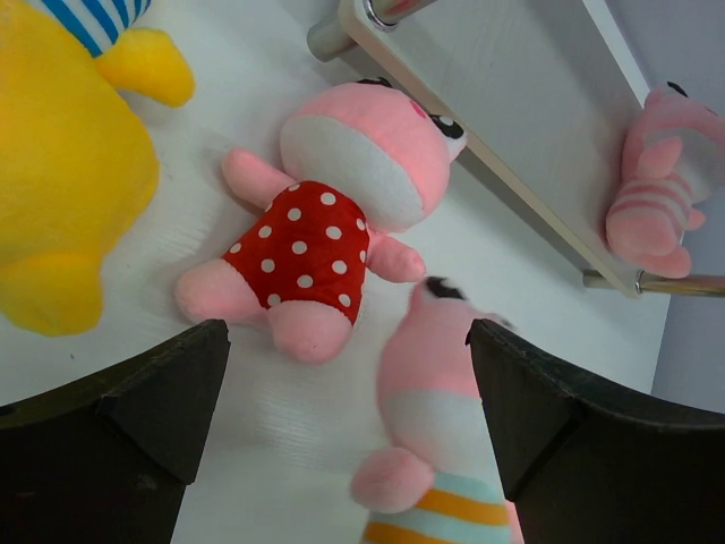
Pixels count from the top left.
If the robot picked up the pink-striped pink toy at <673, 155> and carried it to the blue-striped shirt at <96, 22>, would that object end up farther from the camera or closer to it than where it started?
Closer
What direction should the gripper shift laterally to get farther from the pink-striped pink toy at <673, 155>?
Left
To bring the pink-striped pink toy at <673, 155> to the red dotted shirt at <303, 252>, is the motion to the right or to the left in the image?
Left
Which side of the image would the blue-striped shirt at <96, 22> move toward on its way to the pink-striped pink toy at <673, 155>, the left or the right?
Right
In relation to the blue-striped shirt at <96, 22>, is the dotted pink toy at <366, 158> right or left in the image?
Right
Is a 200 mm forward movement of the gripper going to overshoot the red dotted shirt at <303, 252> with the fingertips? Yes or no?
Yes
Which way, up or down in the image, would the pink-striped pink toy at <673, 155> have to slide to end up at the red dotted shirt at <303, 252>?
Down
Which way does the dotted pink toy at <366, 158> have to go in the picture to reach the blue-striped shirt at <96, 22>? Up or down?
Up
